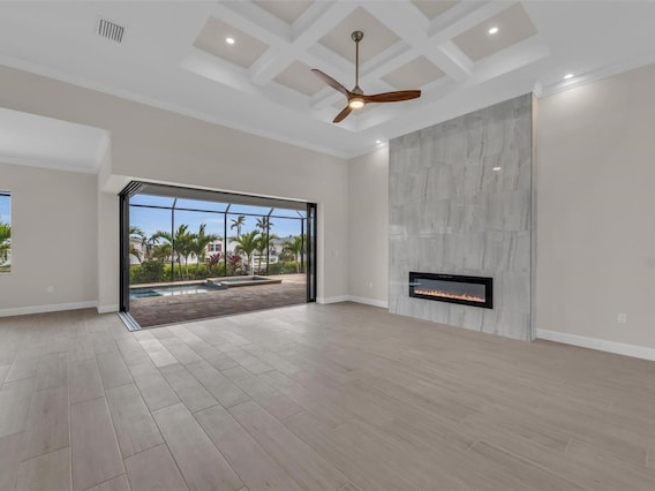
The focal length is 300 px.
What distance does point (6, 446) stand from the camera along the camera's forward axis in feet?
6.49

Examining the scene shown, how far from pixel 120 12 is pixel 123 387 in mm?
3572

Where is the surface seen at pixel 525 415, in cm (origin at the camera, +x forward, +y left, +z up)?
(224, -153, -131)

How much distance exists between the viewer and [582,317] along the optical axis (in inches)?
148

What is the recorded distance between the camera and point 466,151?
4.71 m

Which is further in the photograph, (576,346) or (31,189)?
(31,189)

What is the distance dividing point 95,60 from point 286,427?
14.8 ft

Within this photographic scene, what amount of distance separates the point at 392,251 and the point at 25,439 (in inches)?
204

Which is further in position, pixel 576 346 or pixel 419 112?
pixel 419 112

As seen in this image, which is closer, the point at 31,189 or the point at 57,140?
the point at 57,140

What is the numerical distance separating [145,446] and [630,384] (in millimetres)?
4120

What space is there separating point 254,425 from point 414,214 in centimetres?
435

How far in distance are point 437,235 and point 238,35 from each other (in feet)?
13.4

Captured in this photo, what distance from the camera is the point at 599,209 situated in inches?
144

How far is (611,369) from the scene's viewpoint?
306 cm

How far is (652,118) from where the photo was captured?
131 inches

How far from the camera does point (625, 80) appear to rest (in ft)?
11.4

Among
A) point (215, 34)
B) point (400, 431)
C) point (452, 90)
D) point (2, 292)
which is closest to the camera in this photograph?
point (400, 431)

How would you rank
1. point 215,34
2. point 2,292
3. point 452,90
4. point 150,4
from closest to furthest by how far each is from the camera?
point 150,4, point 215,34, point 452,90, point 2,292

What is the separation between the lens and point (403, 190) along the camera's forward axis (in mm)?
5671

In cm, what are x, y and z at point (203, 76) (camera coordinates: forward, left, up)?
(388, 159, 218)

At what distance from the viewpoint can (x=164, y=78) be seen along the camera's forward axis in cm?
396

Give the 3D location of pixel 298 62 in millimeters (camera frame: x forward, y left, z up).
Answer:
(4002, 387, 2459)
